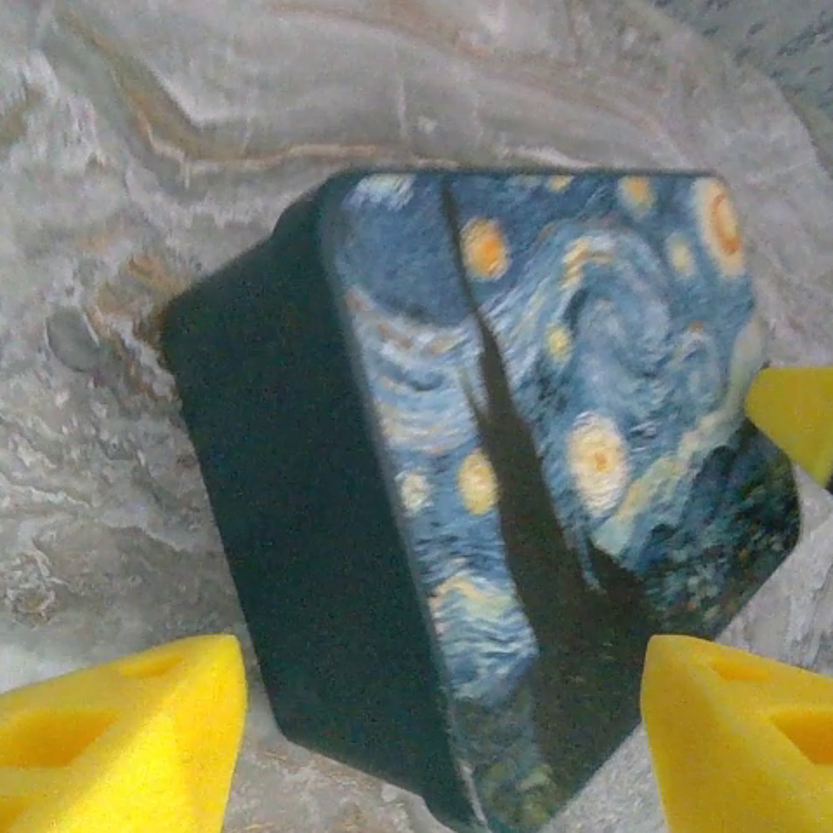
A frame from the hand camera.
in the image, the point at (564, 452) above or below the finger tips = above
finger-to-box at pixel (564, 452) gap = 3 in
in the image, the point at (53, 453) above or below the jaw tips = above
